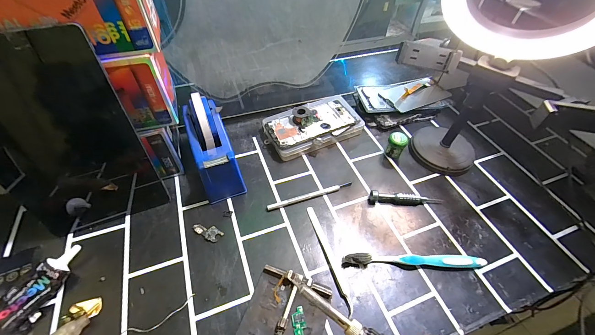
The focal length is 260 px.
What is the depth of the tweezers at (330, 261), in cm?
34.5
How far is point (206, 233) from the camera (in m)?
0.358
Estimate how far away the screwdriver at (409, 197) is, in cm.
40.1
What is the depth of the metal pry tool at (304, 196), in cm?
40.3
